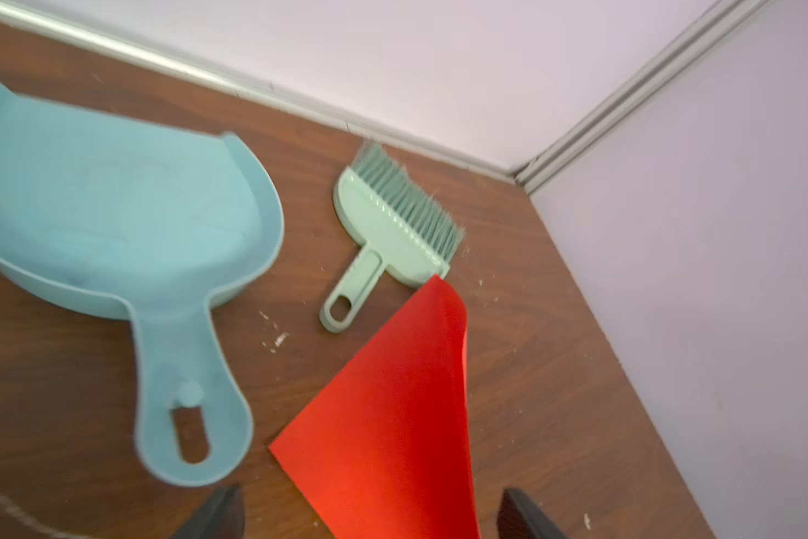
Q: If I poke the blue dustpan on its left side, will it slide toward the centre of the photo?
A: yes
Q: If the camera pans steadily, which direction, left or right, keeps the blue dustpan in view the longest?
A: left
